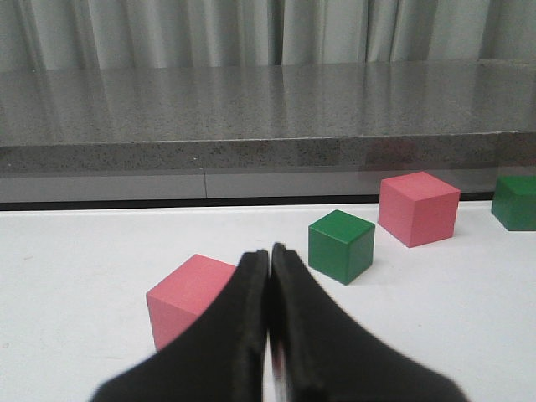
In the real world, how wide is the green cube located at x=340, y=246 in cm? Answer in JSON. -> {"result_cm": 7.2}
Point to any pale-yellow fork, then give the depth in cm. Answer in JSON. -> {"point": null, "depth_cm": null}
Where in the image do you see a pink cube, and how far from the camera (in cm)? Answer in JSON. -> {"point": [188, 297], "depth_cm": 30.4}
